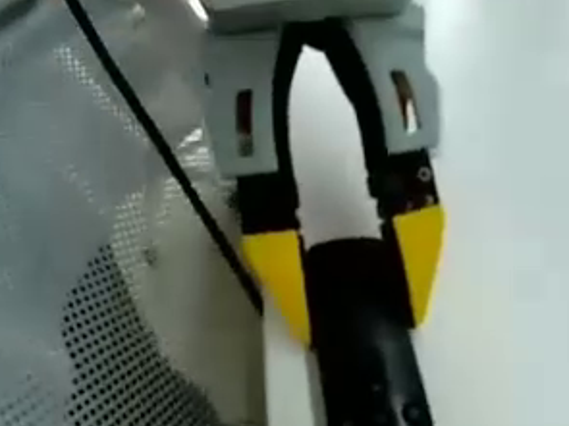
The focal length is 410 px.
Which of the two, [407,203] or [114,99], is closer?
[407,203]

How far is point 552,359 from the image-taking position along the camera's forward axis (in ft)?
0.44

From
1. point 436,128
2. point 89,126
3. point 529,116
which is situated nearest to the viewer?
point 436,128

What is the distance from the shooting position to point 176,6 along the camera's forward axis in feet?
0.77

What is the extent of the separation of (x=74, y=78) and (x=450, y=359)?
0.804 ft

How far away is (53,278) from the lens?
184 millimetres

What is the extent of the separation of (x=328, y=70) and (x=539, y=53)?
8.81 inches

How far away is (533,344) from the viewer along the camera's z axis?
14.2 centimetres

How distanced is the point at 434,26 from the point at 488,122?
0.21 metres

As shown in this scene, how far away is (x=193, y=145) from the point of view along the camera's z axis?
0.27 meters

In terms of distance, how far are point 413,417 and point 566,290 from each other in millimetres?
103

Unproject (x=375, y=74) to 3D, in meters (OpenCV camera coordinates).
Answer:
(0.032, -0.054, 0.148)

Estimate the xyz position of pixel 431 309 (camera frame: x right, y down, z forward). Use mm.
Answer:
(63, 42, 165)

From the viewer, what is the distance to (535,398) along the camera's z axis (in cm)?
12.6

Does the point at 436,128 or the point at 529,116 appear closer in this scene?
the point at 436,128

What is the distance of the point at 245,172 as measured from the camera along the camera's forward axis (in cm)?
15.3

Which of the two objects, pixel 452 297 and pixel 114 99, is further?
pixel 114 99

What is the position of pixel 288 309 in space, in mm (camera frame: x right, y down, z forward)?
(1, 37, 154)

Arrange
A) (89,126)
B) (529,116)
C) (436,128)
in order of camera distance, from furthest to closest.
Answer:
(529,116) > (89,126) > (436,128)

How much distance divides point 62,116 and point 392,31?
6.90 inches

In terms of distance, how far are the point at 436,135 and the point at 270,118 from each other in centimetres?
6.3

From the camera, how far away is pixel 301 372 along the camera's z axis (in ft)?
0.51

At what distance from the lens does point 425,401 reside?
126 mm
